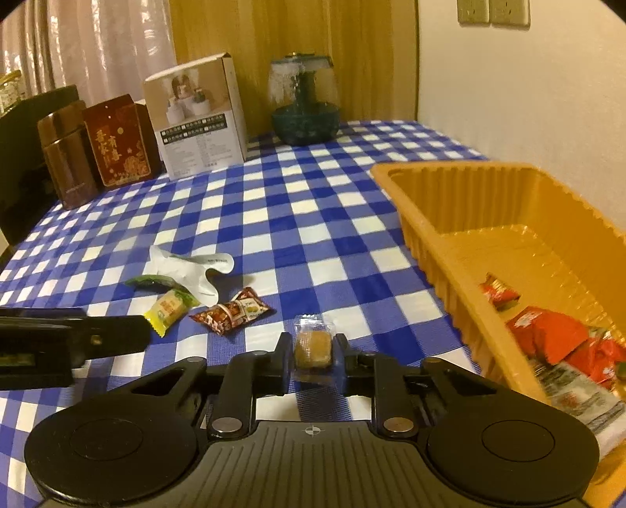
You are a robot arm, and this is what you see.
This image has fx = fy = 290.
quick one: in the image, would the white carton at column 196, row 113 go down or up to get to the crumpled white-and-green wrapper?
Down
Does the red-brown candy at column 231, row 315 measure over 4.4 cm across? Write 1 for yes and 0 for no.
0
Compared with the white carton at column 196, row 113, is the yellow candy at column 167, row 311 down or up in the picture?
Down
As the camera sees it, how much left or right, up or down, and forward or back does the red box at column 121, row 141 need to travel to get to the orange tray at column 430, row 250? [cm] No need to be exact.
39 cm to the right; 21 cm down; 25 cm back
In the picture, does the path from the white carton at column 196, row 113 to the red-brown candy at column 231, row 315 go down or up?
Down
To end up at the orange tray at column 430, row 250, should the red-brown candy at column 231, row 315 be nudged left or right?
Right
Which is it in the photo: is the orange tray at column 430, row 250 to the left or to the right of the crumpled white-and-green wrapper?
Right
